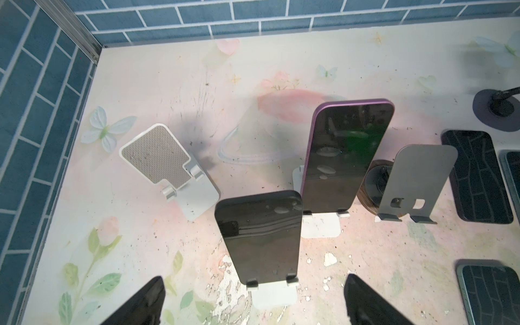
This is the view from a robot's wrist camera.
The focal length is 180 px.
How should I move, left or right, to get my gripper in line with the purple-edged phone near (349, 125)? Right.
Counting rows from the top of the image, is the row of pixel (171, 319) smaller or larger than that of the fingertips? The row number is larger for pixel (171, 319).
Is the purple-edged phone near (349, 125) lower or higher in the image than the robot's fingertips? In the image, the purple-edged phone near (349, 125) appears higher than the robot's fingertips.
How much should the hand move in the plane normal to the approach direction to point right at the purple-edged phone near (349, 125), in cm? Shift 8.9 cm right and 4.9 cm up.
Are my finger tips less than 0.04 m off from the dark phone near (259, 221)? No
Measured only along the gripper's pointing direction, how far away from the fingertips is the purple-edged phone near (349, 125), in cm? It's 10.8 cm.
